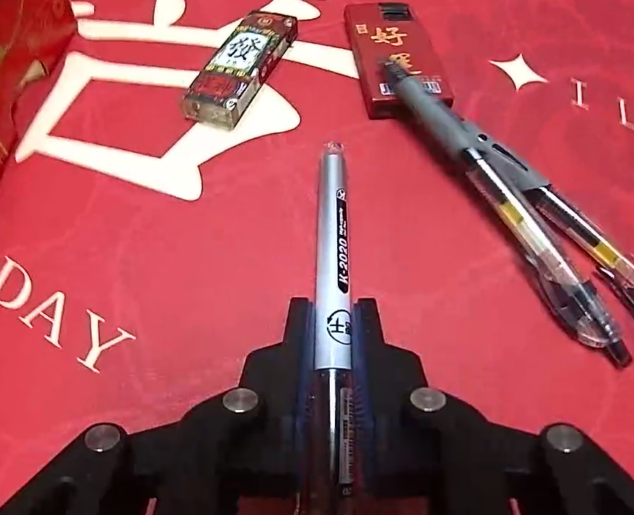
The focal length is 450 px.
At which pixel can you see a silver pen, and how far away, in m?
(333, 214), 0.139 m

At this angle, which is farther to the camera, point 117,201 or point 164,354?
point 117,201

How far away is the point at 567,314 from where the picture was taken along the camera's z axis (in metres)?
0.12

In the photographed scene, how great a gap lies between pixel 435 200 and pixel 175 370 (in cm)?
10.1

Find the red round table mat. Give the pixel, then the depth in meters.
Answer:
[209, 258], 0.141 meters

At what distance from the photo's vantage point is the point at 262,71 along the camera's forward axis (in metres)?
0.17

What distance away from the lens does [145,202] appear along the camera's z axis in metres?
0.15

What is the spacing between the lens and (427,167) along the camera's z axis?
0.16 m

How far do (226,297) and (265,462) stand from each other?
2.76 inches

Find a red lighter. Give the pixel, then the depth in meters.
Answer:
[395,62], 0.161 meters

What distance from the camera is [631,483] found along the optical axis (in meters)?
0.05

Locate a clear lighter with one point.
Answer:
(242,68)

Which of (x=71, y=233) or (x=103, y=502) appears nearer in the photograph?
(x=103, y=502)

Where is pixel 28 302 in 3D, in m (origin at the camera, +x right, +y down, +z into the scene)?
(-0.101, 0.019, 0.134)

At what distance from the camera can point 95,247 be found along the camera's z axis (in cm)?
14.3

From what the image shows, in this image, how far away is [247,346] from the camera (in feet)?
0.42

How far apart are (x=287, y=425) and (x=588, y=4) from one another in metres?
0.29

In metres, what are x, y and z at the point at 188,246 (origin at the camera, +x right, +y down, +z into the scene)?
(-0.042, -0.003, 0.143)

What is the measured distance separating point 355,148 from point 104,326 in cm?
10.7

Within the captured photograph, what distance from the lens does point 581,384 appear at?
0.394 feet

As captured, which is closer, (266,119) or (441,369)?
(441,369)
